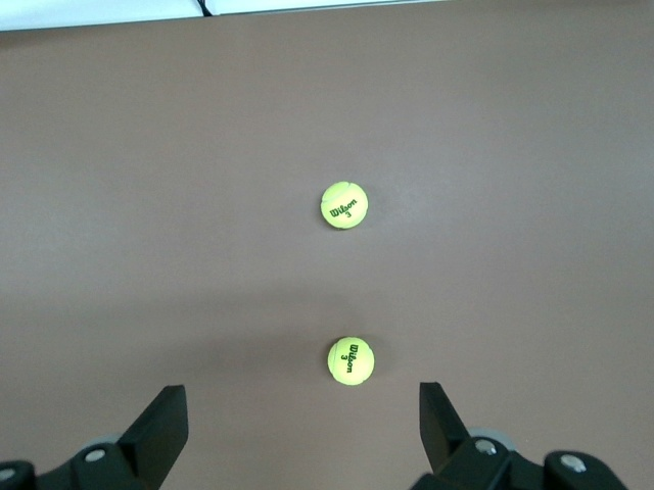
Approach-axis distance from fingertips to the yellow-green tennis ball @ column 351, row 359, please.
15.0 inches

lateral delta fingertips to the yellow-green tennis ball @ column 351, row 359
1.8 inches right

